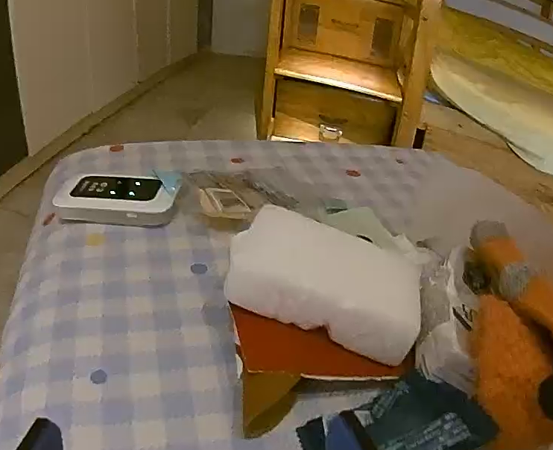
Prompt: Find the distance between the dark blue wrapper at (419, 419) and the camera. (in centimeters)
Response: 17.8cm.

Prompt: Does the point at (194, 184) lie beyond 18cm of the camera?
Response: Yes.

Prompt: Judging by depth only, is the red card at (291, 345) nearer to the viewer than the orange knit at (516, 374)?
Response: No.

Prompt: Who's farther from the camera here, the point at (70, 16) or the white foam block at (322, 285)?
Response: The point at (70, 16).

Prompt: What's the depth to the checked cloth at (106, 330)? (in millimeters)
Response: 244mm.

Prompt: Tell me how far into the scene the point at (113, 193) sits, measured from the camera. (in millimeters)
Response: 340mm.

